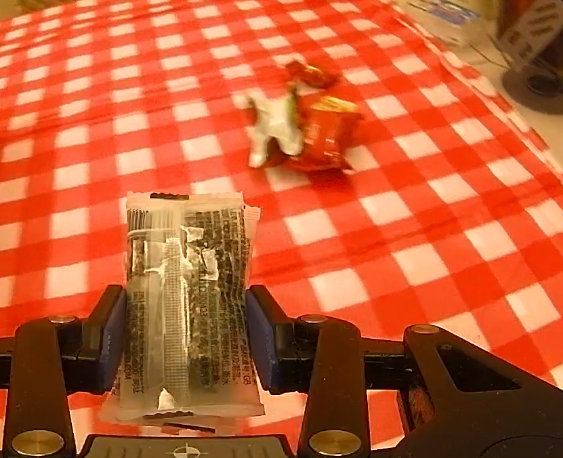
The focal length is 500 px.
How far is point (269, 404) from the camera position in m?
0.25

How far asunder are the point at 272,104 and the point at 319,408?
35.5cm

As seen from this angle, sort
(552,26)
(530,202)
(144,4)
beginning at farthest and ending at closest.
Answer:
(144,4)
(552,26)
(530,202)

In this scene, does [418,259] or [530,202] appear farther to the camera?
[530,202]

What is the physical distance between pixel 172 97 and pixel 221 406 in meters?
0.38

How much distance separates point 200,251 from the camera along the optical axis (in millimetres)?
146

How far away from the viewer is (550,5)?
391 millimetres

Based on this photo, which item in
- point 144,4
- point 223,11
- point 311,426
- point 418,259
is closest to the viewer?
point 311,426

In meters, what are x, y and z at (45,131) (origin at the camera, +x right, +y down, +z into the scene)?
(-0.221, -0.090, 0.432)

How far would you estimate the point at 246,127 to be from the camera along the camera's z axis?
1.383ft

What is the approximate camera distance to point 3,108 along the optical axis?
472 millimetres

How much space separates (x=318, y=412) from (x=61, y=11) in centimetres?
77.0

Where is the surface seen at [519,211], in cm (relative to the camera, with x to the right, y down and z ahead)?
(17.2, -0.8, 33.5)

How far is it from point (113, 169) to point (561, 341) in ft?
1.15

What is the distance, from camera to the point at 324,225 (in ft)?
1.11

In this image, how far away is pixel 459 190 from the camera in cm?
35.5

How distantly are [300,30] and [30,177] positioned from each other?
34.1 centimetres

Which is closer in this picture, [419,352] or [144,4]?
[419,352]

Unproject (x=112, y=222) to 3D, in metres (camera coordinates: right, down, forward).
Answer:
(-0.120, -0.004, 0.349)

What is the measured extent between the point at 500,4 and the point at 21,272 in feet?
1.80

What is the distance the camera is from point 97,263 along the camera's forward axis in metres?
0.32

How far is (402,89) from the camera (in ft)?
1.47

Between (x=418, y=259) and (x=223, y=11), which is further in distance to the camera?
(x=223, y=11)
